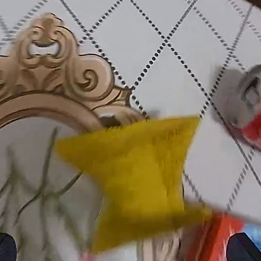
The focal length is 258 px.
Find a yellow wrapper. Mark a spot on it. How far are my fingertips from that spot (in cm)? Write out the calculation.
Where the fingertips would meet: at (120, 226), depth: about 13.1 cm
Yellow wrapper: at (139, 177), depth: about 14.7 cm
Ahead = object depth - fingertip depth = 14.7 - 13.1 = 1.6 cm
Right of the fingertips: about 1.1 cm
Down from the fingertips: about -2.5 cm
Distance = sqrt(ahead^2 + right^2 + down^2) = sqrt(1.6^2 + 1.1^2 + (-2.5)^2) = 3.2 cm
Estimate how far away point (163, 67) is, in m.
0.160
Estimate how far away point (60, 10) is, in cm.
15.3
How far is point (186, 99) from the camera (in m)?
0.160
